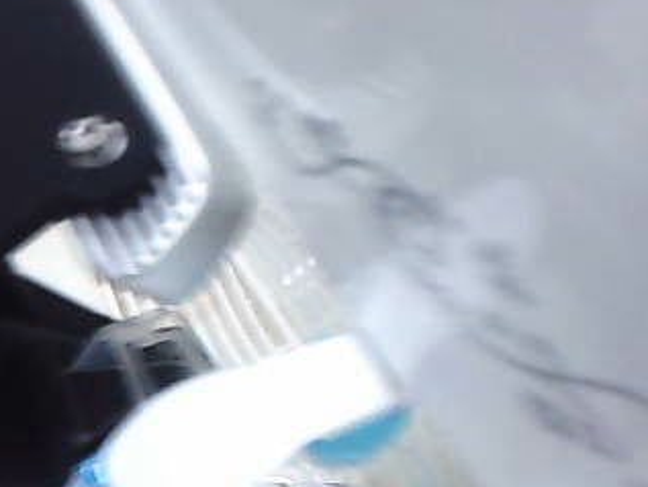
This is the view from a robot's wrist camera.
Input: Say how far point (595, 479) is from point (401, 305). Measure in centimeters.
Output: The distance is about 3.4 cm.
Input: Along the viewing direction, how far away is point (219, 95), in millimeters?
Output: Looks like 140 mm.
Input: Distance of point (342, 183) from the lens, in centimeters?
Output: That's 12.0 cm.
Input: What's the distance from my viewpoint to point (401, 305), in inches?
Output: Looks like 4.9 in.
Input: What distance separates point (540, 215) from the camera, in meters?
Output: Around 0.083 m.
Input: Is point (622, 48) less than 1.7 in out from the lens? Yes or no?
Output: no
